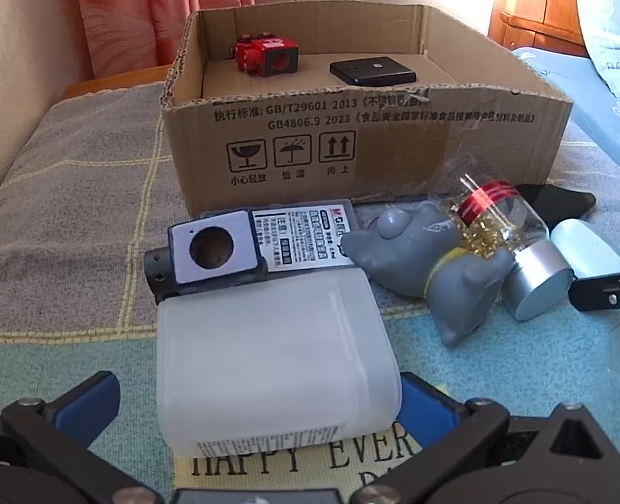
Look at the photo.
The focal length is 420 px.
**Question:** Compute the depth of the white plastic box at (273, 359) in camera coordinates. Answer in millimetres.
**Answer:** 139mm

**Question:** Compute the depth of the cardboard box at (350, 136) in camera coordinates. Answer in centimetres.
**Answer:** 21.6cm

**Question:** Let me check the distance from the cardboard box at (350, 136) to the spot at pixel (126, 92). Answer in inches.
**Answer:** 10.4in

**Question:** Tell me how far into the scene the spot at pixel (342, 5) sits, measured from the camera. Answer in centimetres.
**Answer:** 37.8cm

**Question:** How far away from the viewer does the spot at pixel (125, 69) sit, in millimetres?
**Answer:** 488mm

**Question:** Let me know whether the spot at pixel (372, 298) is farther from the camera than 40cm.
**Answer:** No

